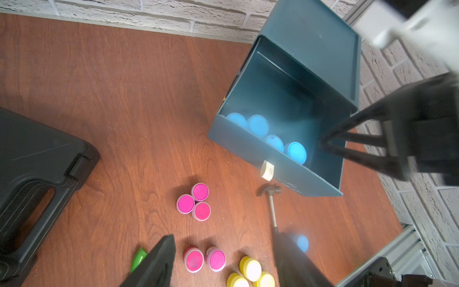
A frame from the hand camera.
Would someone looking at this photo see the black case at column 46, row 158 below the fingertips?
no
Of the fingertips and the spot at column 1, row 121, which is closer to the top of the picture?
the spot at column 1, row 121
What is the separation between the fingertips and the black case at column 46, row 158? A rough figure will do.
29cm
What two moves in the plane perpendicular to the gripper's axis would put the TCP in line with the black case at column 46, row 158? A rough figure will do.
left by 25cm, down by 3cm
